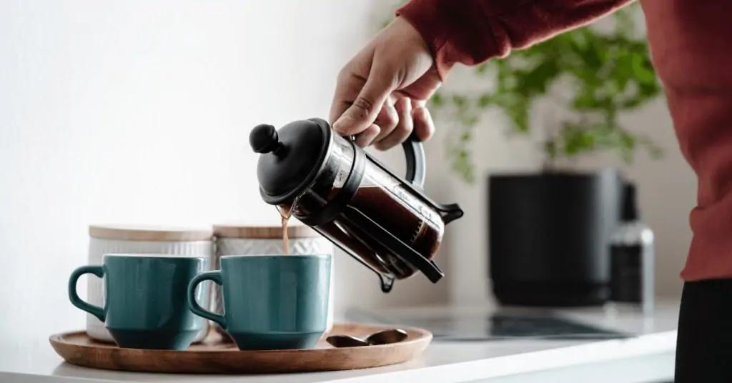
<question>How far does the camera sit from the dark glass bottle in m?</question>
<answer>2.00 metres.</answer>
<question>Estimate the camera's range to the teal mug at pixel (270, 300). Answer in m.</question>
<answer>1.22 metres.</answer>
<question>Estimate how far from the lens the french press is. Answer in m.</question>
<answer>1.24 metres.</answer>
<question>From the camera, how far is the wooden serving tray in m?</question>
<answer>1.20 metres.</answer>
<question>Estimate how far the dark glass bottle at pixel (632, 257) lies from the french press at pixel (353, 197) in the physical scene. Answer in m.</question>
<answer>0.85 metres.</answer>
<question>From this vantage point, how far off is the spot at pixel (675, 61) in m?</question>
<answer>1.06 metres.</answer>
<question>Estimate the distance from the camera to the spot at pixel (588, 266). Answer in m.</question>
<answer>2.00 metres.</answer>
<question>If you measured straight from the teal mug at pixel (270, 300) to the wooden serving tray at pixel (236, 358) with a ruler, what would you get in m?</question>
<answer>0.06 metres.</answer>
